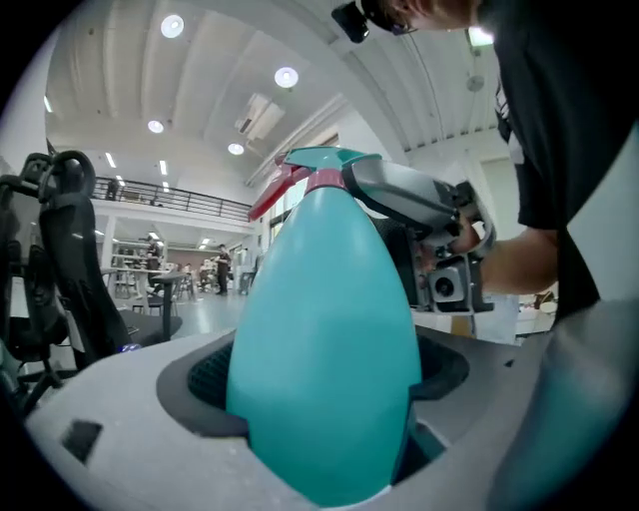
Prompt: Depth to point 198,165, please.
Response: 415.1 centimetres

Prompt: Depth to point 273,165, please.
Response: 499.5 centimetres

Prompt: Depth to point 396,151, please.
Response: 175.4 centimetres

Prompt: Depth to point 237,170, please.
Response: 529.3 centimetres

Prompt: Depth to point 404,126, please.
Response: 154.1 centimetres

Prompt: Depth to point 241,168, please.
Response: 537.1 centimetres

